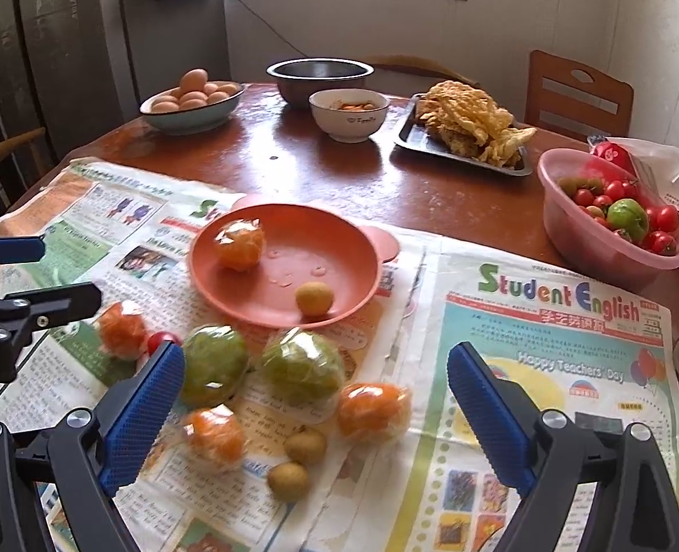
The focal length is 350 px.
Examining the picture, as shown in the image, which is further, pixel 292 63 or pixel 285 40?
pixel 285 40

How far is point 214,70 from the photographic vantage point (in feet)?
3.591

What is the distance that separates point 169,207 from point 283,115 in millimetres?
304

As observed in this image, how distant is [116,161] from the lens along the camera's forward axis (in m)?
0.441

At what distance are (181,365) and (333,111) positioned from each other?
0.398 meters

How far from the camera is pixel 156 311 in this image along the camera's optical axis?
25.4 cm

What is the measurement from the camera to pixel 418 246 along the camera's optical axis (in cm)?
31.8

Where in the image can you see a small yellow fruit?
(314, 299)

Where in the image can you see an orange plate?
[337, 242]

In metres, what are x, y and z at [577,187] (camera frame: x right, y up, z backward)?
(0.297, 0.102, -0.350)

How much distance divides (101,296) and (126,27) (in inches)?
37.03

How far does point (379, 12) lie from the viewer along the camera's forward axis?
98.5cm

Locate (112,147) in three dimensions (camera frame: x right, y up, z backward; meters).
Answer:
(-0.389, 0.217, -0.480)

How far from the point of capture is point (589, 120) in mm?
854

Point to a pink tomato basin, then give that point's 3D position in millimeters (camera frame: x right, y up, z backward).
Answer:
(611, 219), at (272, 50, -267)

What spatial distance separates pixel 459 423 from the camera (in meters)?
0.204

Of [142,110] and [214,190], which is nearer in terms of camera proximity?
[214,190]

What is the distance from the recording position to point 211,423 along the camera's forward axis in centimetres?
16.5

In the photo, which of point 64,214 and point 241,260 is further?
point 64,214

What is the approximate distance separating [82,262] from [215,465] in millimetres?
261
